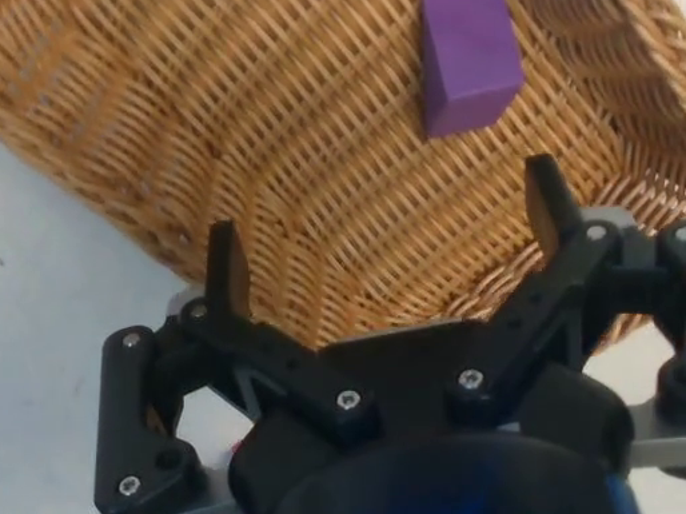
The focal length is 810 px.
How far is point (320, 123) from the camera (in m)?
0.326
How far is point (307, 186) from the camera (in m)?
0.345
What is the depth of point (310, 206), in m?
0.352
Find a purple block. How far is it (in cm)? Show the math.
Position in the image: (470, 52)
Opposite edges: (425, 65), (521, 62)
Size in the image = sqrt((521 - 425)^2 + (65 - 62)^2) = 96 px
Real size ≈ 3.4 cm
Distance from the camera = focal length * real size / size in the image = 810 * 3.4 / 96 = 28.7 cm
